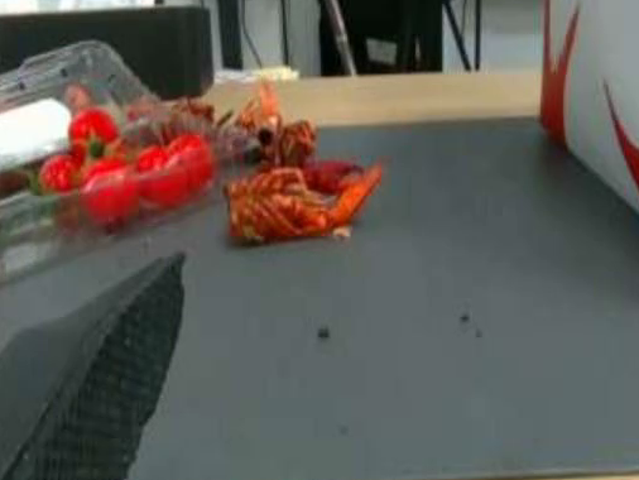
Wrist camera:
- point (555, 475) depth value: 17.9 centimeters
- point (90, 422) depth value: 9.1 centimeters
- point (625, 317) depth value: 24.7 centimeters
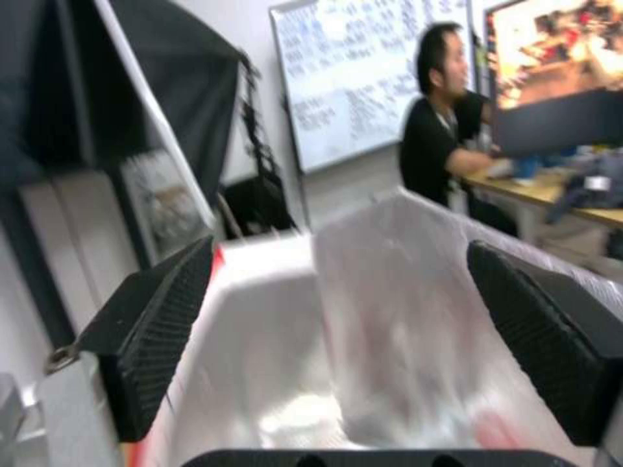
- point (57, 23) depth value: 71.0 centimeters
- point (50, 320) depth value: 70.7 centimeters
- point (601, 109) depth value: 91.2 centimeters
